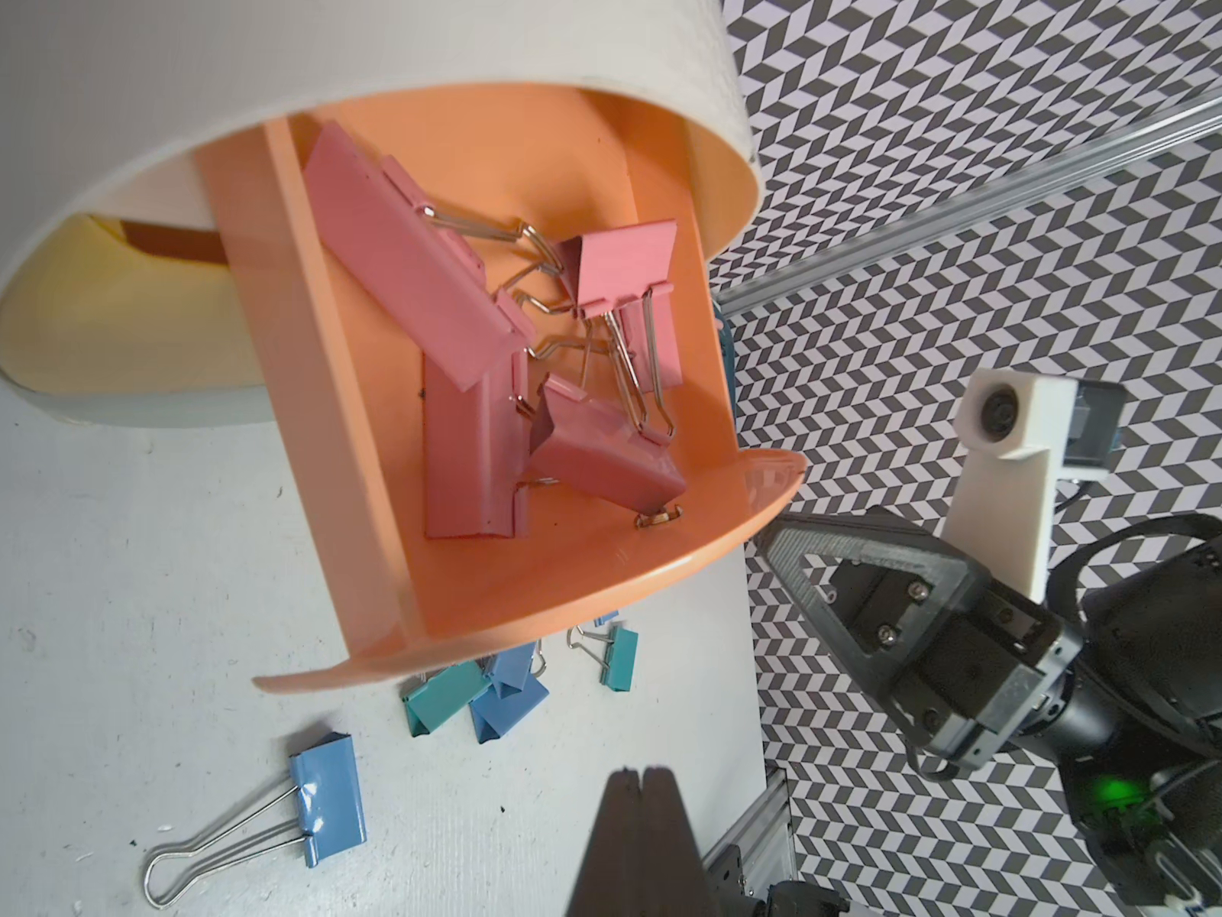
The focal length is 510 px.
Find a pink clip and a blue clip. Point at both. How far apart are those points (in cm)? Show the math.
Pink clip: at (412, 262), depth ≈ 11.4 cm
Blue clip: at (499, 711), depth ≈ 34.7 cm
Gap in the image plane ≈ 19.3 cm
Depth gap = 34.7 - 11.4 = 23.3 cm
Straight-line distance = √(gap in the image plane² + depth gap²) = √(19.3² + 23.3²) = 30.3 cm
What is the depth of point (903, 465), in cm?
75.1
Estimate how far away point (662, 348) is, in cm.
22.0
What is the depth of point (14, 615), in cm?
18.8
